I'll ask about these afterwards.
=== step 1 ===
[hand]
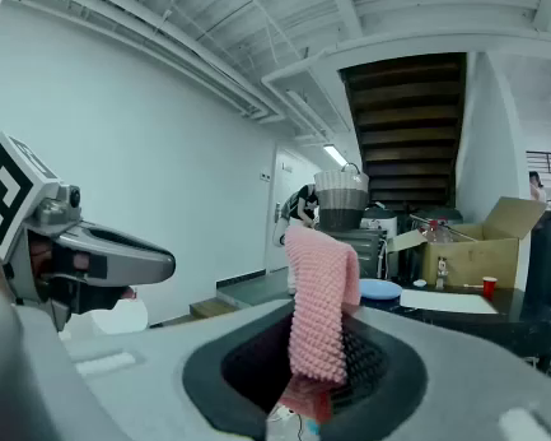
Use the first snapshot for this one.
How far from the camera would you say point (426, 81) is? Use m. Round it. Approximately 1.3m.
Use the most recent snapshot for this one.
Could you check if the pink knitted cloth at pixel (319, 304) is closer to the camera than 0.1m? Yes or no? Yes.
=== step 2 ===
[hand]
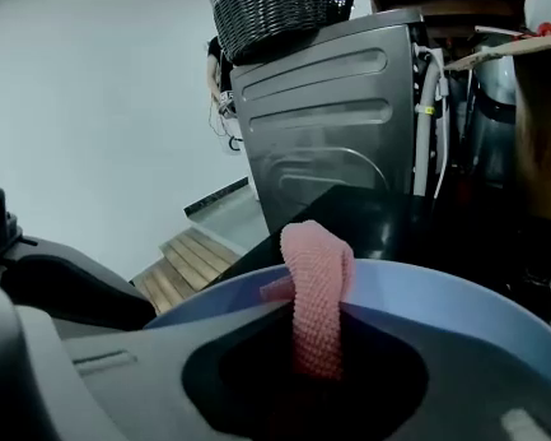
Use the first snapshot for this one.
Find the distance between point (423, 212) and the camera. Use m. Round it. Approximately 1.6m.
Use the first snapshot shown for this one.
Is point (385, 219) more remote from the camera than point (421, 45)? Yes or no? Yes.
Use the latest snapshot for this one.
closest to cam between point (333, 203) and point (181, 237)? Point (333, 203).
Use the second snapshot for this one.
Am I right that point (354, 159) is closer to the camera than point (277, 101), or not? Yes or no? Yes.
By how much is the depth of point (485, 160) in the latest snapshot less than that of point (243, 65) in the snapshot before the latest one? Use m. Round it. 1.2m.
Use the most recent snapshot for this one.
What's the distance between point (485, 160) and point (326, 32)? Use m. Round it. Approximately 1.1m.
